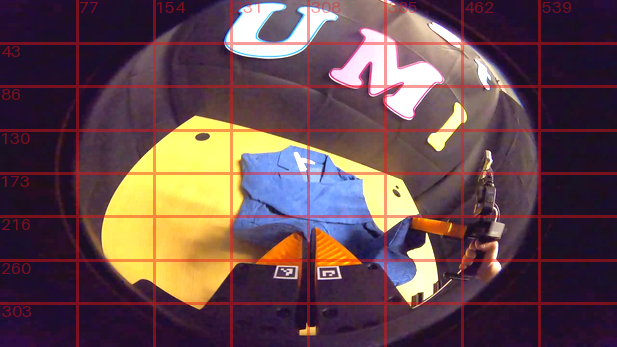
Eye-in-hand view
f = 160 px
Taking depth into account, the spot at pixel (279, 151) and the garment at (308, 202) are 0.254 meters apart.
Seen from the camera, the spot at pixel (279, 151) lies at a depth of 0.539 meters.
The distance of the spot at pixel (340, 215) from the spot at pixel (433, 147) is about 0.614 meters.
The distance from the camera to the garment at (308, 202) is 0.394 meters.
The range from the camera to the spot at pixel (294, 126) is 0.568 meters.
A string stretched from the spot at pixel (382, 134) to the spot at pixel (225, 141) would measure 0.599 meters.
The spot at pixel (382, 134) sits 0.548 meters from the camera.
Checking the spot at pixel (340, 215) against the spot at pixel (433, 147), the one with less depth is the spot at pixel (340, 215).
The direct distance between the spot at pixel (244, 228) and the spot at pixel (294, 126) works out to 0.456 meters.
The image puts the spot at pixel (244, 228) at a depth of 0.267 meters.
